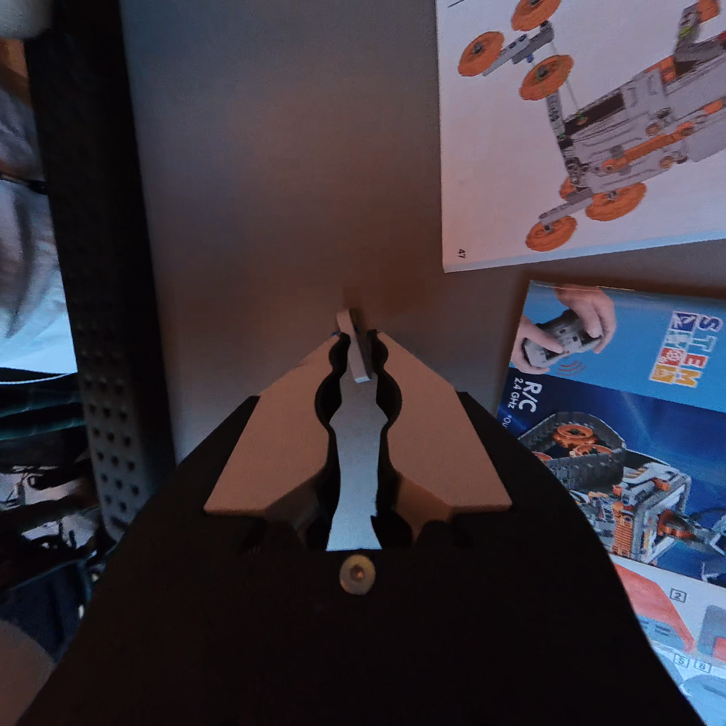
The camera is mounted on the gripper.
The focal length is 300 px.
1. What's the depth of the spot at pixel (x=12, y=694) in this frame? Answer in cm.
11.9 centimeters
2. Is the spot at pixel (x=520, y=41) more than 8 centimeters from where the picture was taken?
yes
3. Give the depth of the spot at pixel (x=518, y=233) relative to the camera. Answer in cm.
12.5 centimeters
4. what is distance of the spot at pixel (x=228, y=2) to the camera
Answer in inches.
6.7 inches
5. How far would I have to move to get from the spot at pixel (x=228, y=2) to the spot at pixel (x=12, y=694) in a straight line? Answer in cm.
34.1 centimeters
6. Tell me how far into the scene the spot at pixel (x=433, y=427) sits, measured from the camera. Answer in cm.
8.4 centimeters
